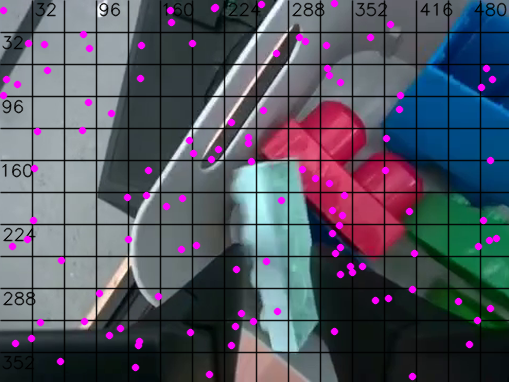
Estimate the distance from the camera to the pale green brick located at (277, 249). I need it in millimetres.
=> 111 millimeters.
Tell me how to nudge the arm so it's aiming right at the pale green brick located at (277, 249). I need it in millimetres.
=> Right: 1 millimeter, up: 1 millimeter.
